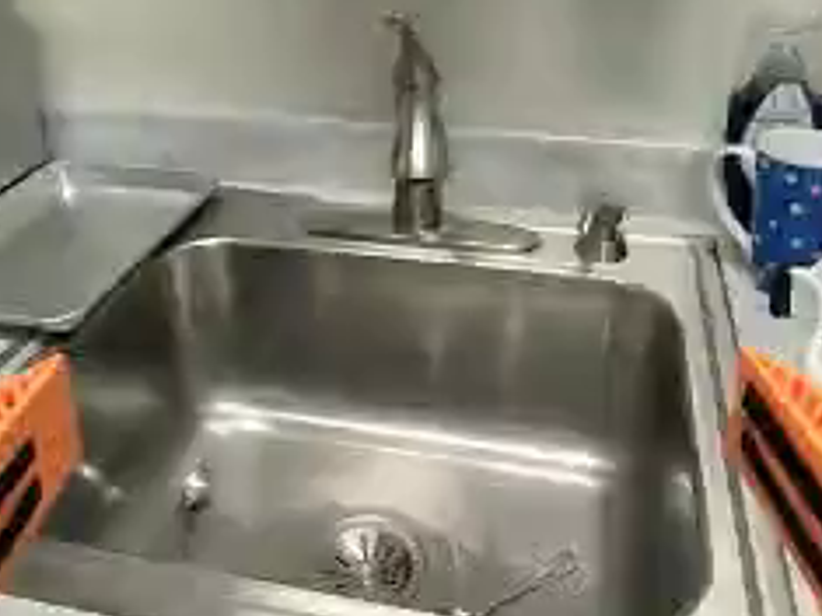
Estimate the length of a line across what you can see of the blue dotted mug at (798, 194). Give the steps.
True span ≈ 12.3 cm
Endpoints: (785, 129), (811, 259)
Span in the image = √((811 − 785)² + (259 − 129)²) = 133 px
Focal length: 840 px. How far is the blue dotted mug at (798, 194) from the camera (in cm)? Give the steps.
Depth = focal length × true span ÷ span in the image = 840 × 12.3 ÷ 133 = 77.7 cm
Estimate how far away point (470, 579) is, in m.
0.777
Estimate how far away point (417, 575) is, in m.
0.784
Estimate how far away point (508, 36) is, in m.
0.923
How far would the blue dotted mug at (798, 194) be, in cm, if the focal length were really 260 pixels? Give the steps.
Depth = focal length × true span ÷ span in the image = 260 × 12.3 ÷ 133 = 24.0 cm
